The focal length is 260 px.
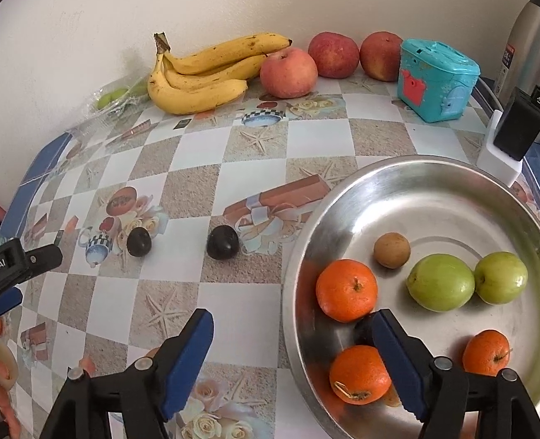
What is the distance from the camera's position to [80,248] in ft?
0.821

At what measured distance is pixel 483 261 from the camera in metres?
0.130

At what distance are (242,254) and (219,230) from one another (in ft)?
0.090

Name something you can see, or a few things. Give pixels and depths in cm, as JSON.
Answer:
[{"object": "dark plum", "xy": [365, 328], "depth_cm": 13.3}, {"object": "tabletop", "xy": [251, 156], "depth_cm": 25.3}, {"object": "steel bowl", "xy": [437, 177], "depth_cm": 17.7}, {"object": "small brown fruit", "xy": [392, 250], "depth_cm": 15.6}]

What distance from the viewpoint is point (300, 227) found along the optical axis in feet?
0.662

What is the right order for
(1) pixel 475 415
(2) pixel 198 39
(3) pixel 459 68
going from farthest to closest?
(2) pixel 198 39 → (3) pixel 459 68 → (1) pixel 475 415

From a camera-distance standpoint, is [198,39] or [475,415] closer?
[475,415]

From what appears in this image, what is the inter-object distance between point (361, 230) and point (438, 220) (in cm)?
7.2

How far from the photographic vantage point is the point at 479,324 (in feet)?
0.424

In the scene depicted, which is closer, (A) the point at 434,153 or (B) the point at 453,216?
(B) the point at 453,216

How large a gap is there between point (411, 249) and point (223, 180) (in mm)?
179

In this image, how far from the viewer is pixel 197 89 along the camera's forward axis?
0.306m

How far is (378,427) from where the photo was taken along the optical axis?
0.104 meters

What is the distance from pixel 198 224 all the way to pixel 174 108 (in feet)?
0.663

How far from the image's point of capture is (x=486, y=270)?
0.123 meters

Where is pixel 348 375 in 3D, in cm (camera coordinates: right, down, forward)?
(4.0, 8.1, 11.0)

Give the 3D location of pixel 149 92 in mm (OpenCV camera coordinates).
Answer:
(-188, -199, 328)

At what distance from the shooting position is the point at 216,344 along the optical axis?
16.6cm
